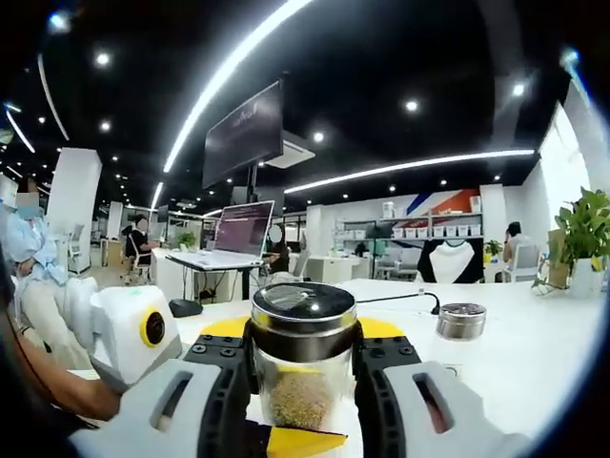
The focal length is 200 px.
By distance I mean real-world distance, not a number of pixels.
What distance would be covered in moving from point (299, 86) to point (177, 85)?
1.47m

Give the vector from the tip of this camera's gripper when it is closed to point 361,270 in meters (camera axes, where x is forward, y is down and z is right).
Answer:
(3.402, 0.688, 1.035)

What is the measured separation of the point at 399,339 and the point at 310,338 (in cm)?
4.1

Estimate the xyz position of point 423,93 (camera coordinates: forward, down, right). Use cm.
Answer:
(169.8, -165.1, 144.1)

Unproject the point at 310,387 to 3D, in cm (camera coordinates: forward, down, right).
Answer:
(7.8, 7.9, 0.3)

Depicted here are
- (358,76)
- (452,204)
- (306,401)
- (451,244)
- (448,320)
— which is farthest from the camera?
(452,204)

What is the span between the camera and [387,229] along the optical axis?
11.168ft

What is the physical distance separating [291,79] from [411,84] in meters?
1.39

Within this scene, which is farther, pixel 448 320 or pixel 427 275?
pixel 427 275

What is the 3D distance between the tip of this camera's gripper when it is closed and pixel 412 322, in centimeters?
41.7

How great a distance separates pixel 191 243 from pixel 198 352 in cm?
281.8

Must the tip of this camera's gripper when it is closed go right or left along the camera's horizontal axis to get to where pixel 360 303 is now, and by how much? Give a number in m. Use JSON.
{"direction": "right", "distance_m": 0.174}

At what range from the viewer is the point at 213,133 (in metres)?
0.89

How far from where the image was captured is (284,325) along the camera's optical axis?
3.19 inches

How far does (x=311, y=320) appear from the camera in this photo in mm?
80

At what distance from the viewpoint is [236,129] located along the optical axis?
0.76 m

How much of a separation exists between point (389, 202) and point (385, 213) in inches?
11.06

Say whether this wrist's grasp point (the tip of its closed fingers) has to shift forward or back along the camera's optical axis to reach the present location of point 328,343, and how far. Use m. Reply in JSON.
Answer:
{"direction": "back", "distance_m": 0.047}

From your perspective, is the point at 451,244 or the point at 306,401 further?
the point at 451,244

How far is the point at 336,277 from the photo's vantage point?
9.709ft

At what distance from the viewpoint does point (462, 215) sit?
10.790 feet

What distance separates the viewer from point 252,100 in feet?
2.31

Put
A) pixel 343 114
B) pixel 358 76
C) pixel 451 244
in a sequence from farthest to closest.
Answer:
pixel 343 114 → pixel 358 76 → pixel 451 244

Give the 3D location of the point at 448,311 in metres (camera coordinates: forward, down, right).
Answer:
(0.141, 0.076, 0.134)

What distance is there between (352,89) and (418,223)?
3.28 metres

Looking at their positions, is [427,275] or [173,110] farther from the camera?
[173,110]

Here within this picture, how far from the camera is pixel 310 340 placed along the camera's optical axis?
7.9 cm
